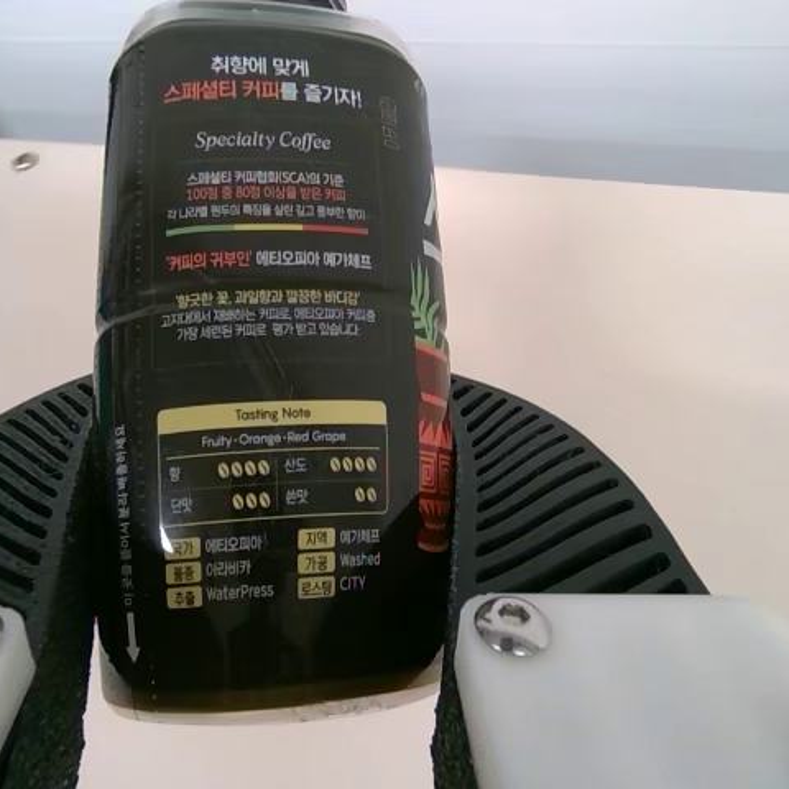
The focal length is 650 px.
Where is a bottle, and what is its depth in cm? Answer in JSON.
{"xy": [275, 439], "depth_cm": 8.6}
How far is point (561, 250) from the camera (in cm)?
28.0
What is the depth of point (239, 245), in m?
0.090
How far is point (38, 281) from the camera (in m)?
0.333
